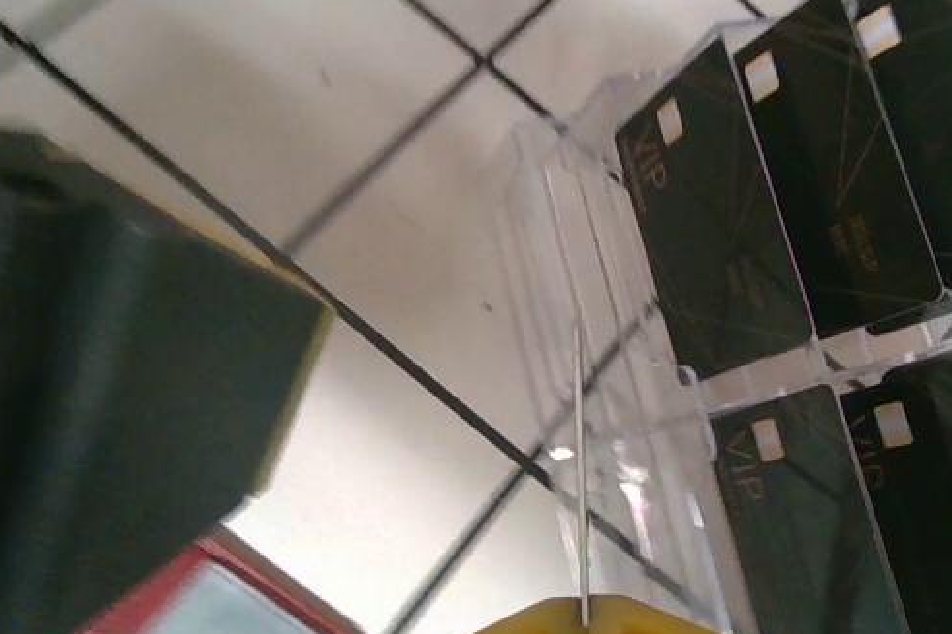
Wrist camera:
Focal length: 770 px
Question: What's the real length of the dark VIP credit card seen at (731,301), longest dimension?
[A] 3.3 inches
[B] 1.0 inches
[C] 1.8 inches
Answer: [A] 3.3 inches

Question: How far is the dark VIP credit card seen at (731,301) from me, looking through this camera?
[A] 4.2 inches
[B] 8.2 inches
Answer: [B] 8.2 inches

